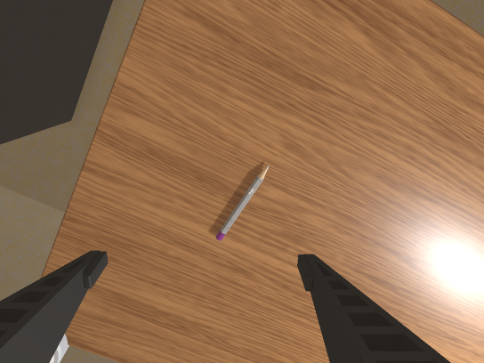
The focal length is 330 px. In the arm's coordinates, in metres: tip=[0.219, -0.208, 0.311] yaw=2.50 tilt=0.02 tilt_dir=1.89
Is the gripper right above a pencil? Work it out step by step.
Pencil: pixel (241, 205)
Spot straight below the gripper: (218, 137)
Offset right in the picture ≈ 0.028 m
Offset up in the picture ≈ -0.075 m
Picture right, in the arm's axes = (cos(yaw), sin(yaw)) = (cos(2.50), sin(2.50)) = (-0.801, 0.598)
Picture up, in the arm's axes = (-sin(yaw), cos(yaw)) = (-0.598, -0.801)
Move = offset right * picture right + offset up * picture up = 0.028 * (-0.801, 0.598) + (-0.075) * (-0.598, -0.801) = (0.022, 0.077) m
Goal = tip + move = (0.219, -0.208) + (0.022, 0.077) = (0.241, -0.131) m
Length of the move = sqrt(0.022^2 + 0.077^2) = 0.080 m
Lined up (within 0.02 m)? 0.080 >= 0.02, so no
